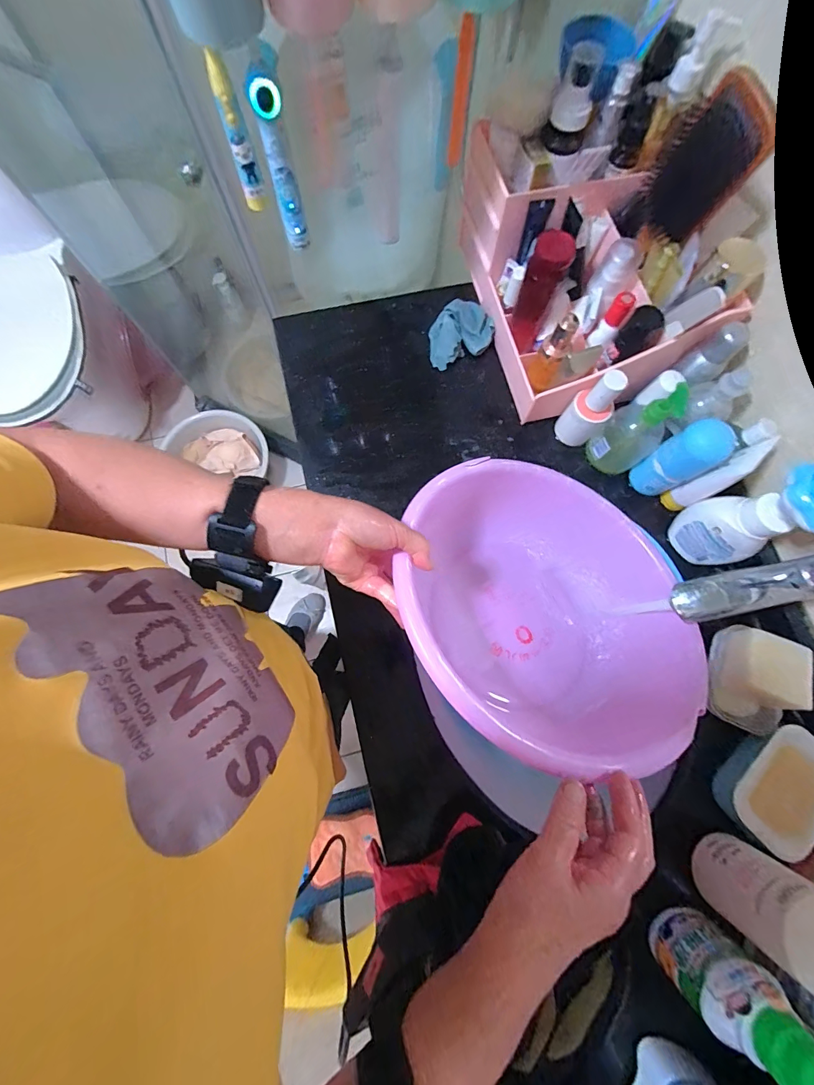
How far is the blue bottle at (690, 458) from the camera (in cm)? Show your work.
Opposite edges: (633, 489), (732, 427)
Physical span parallel to the image plane ≈ 14.7 cm
Span in the image = √((732 − 633)² + (489 − 427)²) = 117 px
Focal length ≈ 380 px
Depth = focal length × physical span / span in the image = 380 × 14.7 / 117 = 47.7 cm
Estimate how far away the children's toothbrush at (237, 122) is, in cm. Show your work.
Opposite edges: (210, 48), (260, 211)
Physical span parallel to the image plane ≈ 16.9 cm
Span in the image = √((260 − 210)² + (211 − 48)²) = 170 px
Depth = focal length × physical span / span in the image = 380 × 16.9 / 170 = 37.8 cm
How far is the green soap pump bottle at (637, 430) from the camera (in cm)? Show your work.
Opposite edges: (591, 466), (686, 383)
Physical span parallel to the image plane ≈ 16.2 cm
Span in the image = √((686 − 591)² + (466 − 383)²) = 126 px
Depth = focal length × physical span / span in the image = 380 × 16.2 / 126 = 48.9 cm
